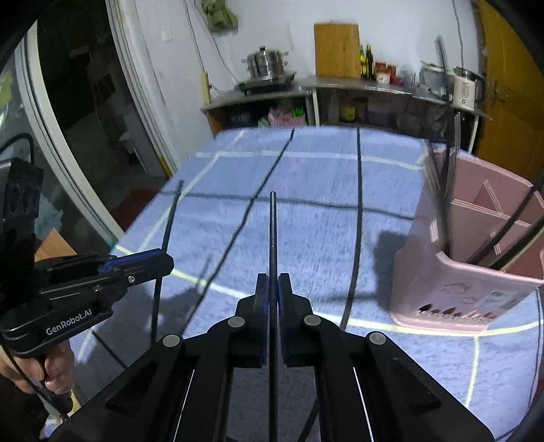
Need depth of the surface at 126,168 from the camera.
About 102.2 in
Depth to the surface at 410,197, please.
About 10.8 in
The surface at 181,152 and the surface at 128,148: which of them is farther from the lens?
The surface at 128,148
